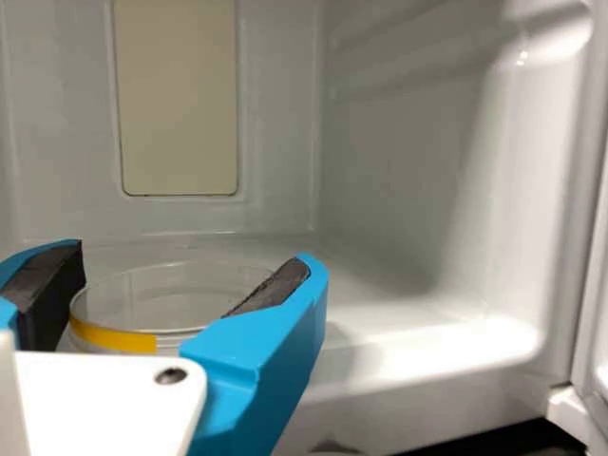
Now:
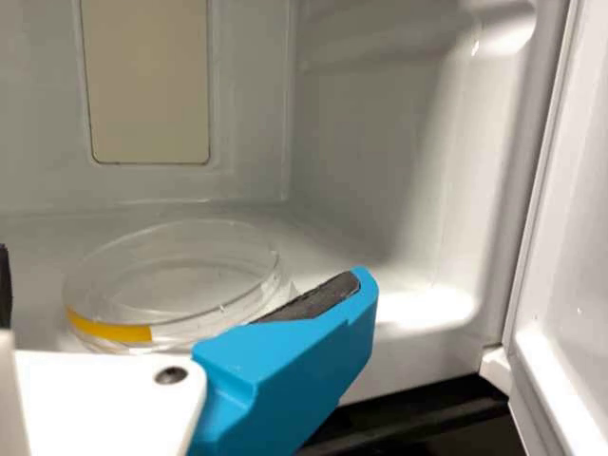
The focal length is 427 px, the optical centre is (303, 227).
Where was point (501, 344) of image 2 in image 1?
[570, 383]
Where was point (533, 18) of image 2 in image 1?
[588, 20]
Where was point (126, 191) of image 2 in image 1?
[154, 224]
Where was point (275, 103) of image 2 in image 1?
[302, 132]
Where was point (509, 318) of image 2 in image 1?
[579, 353]
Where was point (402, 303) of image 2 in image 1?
[453, 336]
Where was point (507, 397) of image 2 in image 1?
[584, 445]
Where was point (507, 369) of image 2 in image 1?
[581, 411]
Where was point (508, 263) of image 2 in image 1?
[575, 289]
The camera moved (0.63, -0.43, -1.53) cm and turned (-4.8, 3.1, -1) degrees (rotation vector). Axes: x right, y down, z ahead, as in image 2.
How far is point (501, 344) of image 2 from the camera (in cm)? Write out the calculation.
In image 1: (570, 383)
Lens distortion: small
Without the rotation = (570, 383) rotated by (4.8, -3.1, 1) degrees = (530, 344)
Shift in x = 530 - 501 = 29 px
Pixels from centre = 530 - 303 = 227 px
Depth = (focal length * move right - pixels from centre * move ahead) / shift = (427 * 0.63 - 227 * (-1.53)) / 29 = (269.01 - (-347.31)) / 29 = 616.32 / 29 = 21.3 cm
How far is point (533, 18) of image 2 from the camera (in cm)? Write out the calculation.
In image 1: (588, 20)
Lens distortion: small
Without the rotation = (588, 20) rotated by (4.8, -3.1, 1) degrees = (571, -13)
Shift in x = 571 - 533 = 38 px
Pixels from centre = 571 - 303 = 268 px
Depth = (focal length * move right - pixels from centre * move ahead) / shift = (427 * 0.63 - 268 * (-1.53)) / 38 = (269.01 - (-410.04)) / 38 = 679.05 / 38 = 17.9 cm
